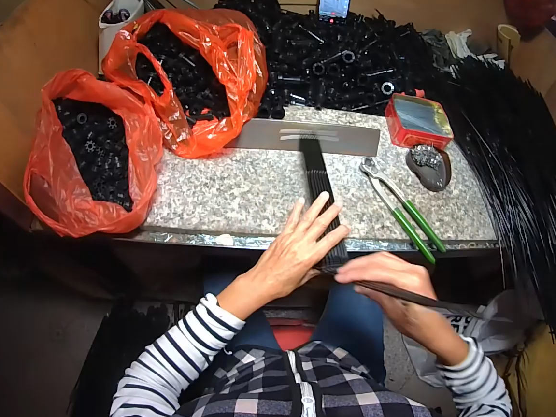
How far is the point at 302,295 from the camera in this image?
41.59 inches

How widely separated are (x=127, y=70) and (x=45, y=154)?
7.26 inches

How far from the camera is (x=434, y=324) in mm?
259

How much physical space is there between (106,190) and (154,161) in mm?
92

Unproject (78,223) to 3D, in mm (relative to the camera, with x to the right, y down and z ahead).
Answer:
(-286, 22, 356)

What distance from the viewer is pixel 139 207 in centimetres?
37.5

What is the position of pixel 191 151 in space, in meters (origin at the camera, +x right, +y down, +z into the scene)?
(-0.142, -0.093, 0.466)

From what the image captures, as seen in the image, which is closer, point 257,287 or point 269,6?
point 257,287

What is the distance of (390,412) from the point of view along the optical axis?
20.9 cm

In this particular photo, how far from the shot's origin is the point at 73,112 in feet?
1.37

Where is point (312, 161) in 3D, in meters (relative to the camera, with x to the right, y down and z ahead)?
(0.052, -0.071, 0.445)

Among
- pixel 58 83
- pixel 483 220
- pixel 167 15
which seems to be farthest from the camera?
pixel 483 220

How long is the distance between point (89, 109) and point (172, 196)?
232 mm

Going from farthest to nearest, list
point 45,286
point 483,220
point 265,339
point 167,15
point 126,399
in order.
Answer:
point 45,286 → point 265,339 → point 483,220 → point 167,15 → point 126,399

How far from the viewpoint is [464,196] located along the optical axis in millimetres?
481

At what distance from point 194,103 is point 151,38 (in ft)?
0.52

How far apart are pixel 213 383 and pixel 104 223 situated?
33.3 cm

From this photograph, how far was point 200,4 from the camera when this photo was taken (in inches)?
23.17

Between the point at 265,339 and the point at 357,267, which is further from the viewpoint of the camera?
the point at 265,339

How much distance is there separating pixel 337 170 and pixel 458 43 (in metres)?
0.57

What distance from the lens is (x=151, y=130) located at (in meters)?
0.40

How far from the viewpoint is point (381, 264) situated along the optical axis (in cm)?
28.3

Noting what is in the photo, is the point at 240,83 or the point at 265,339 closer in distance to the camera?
the point at 240,83
